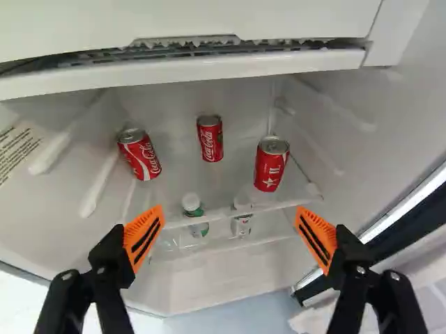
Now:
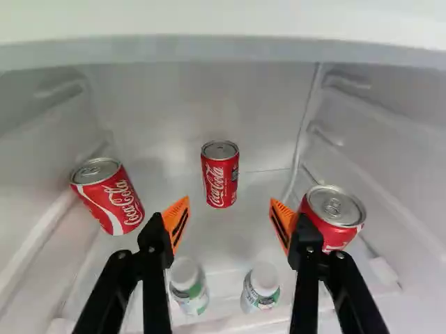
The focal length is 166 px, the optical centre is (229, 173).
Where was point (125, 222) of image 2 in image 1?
[151, 171]
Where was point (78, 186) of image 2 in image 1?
[124, 144]
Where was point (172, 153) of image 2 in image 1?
[175, 127]
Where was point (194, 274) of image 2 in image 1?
[197, 202]
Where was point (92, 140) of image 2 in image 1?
[121, 118]
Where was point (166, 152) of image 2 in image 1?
[171, 126]
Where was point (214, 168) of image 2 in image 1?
[205, 132]
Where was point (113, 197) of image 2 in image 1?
[144, 153]
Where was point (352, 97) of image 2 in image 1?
[295, 79]
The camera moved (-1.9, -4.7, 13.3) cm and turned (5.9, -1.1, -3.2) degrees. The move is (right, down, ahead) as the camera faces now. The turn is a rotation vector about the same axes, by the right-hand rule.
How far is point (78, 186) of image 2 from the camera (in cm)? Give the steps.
Match in image 1: (124, 144)
Lens distortion: small
With the camera's turn undone = (124, 144) rotated by (-5.9, 1.1, 3.2) degrees = (131, 156)
Disparity in x = 131 - 78 = 53 px
Pixels from centre = 131 - 229 = -98 px
Depth = (focal length × move right - pixels from centre × move ahead) / disparity = (166 × (-1.9) - (-98) × 13.3) / 53 = (-315.4 - (-1303.4)) / 53 = 988 / 53 = 18.6 cm
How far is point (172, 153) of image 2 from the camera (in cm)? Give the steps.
Match in image 1: (175, 127)
Lens distortion: small
With the camera's turn undone = (175, 127) rotated by (-5.9, 1.1, 3.2) degrees = (182, 142)
Disparity in y = 142 - 153 = -11 px
Pixels from centre = 142 - 173 = -31 px
Depth = (focal length × move down - pixels from centre × move ahead) / disparity = (166 × (-4.7) - (-31) × 13.3) / (-11) = (-780.2 - (-412.3)) / (-11) = -367.9 / (-11) = 33.4 cm
